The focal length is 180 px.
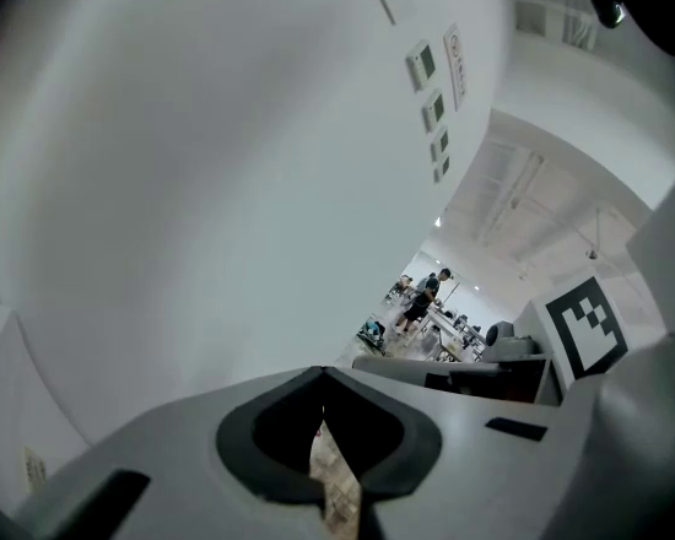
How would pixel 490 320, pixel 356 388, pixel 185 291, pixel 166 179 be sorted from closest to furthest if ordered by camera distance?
pixel 356 388 → pixel 166 179 → pixel 185 291 → pixel 490 320

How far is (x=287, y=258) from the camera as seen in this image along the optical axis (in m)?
0.331

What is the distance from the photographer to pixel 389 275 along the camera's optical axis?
84.9cm

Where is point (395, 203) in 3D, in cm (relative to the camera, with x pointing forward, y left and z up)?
(50.7, -16.7, 19.0)

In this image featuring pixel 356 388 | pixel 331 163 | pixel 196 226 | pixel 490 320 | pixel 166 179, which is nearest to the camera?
pixel 356 388

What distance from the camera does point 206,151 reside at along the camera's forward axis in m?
0.149

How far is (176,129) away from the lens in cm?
11.5

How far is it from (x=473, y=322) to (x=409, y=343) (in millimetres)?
3052

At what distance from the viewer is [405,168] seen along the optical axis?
1.446ft

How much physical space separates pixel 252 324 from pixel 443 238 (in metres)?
6.236

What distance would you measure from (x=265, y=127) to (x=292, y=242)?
0.185 m

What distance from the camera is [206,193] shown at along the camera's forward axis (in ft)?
0.570

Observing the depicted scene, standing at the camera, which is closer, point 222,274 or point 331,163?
point 222,274

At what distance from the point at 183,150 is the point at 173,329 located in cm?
25.5

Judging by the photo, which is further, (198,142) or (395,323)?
(395,323)

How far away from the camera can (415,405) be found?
6.3 cm

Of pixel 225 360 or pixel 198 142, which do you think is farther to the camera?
pixel 225 360

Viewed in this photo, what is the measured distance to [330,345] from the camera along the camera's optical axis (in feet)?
2.747

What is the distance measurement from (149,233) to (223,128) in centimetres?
14.1

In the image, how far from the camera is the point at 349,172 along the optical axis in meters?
0.319

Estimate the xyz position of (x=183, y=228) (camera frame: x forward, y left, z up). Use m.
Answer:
(0.172, 0.178, 0.050)

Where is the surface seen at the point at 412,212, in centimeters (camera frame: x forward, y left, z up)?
(63.2, -27.0, 20.3)

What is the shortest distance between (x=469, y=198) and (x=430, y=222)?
4.195 m
